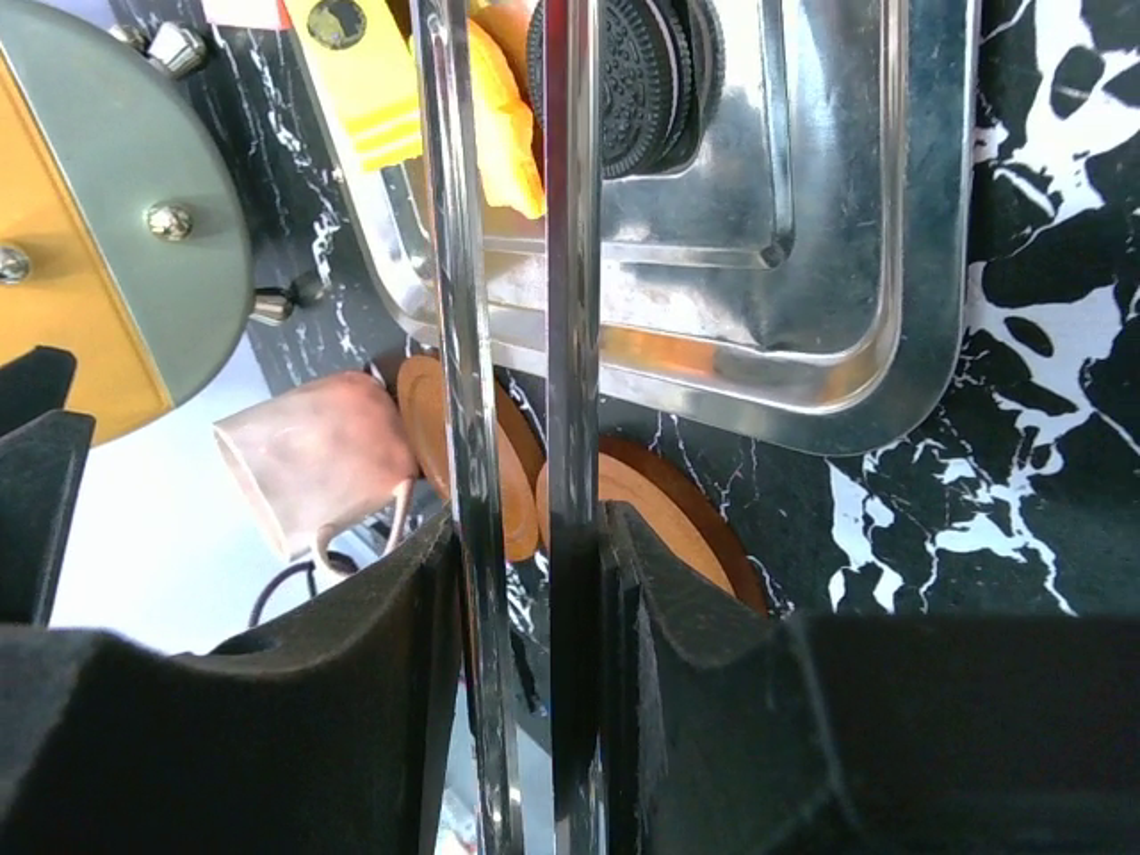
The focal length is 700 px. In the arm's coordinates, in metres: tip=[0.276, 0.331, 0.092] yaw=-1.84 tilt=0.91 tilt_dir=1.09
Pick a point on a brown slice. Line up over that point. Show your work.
Brown slice: at (421, 374)
Going straight down, the gripper lands at: (738, 393)
Gap right in the picture ≈ -0.161 m
Gap up in the picture ≈ -0.082 m, after correcting for the viewing angle (in raw pixels, the point is above the landing spot)
Picture right, in the arm's axes = (cos(yaw), sin(yaw)) = (cos(-1.84), sin(-1.84)) = (-0.266, -0.964)
Picture up, in the arm's axes = (-sin(yaw), cos(yaw)) = (0.964, -0.266)
Move = gap right × picture right + gap up × picture up = -0.161 × (-0.266, -0.964) + (-0.082) × (0.964, -0.266) = (-0.036, 0.177) m
Goal = tip + move = (0.276, 0.331) + (-0.036, 0.177) = (0.240, 0.508) m
Length of the move = √((-0.036)² + 0.177²) = 0.181 m
Lined up before moving (within 0.02 m)? 0.181 ≥ 0.02, so no
